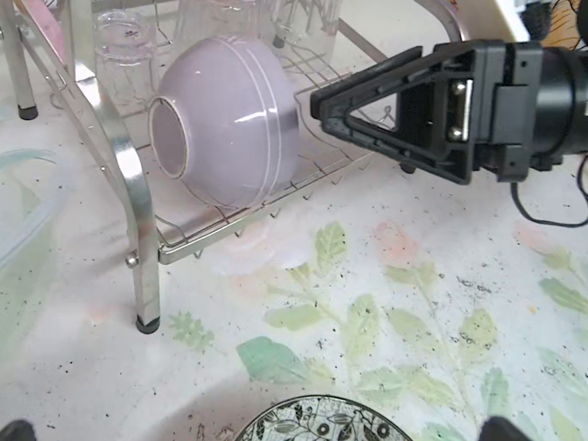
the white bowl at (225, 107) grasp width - 4in
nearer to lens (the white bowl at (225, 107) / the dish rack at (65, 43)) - the dish rack
